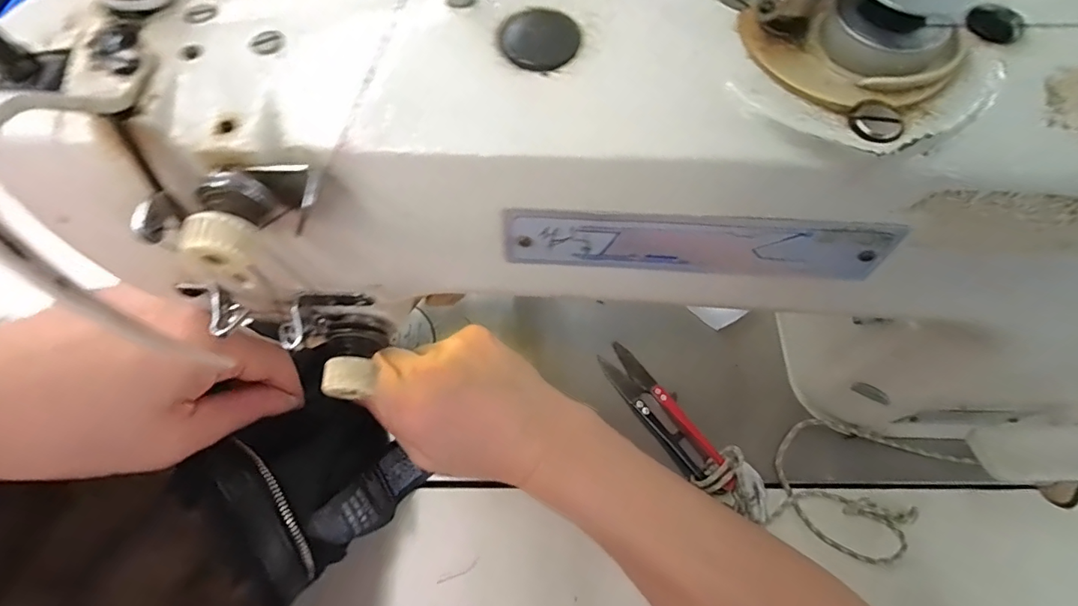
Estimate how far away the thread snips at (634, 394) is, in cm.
30.1
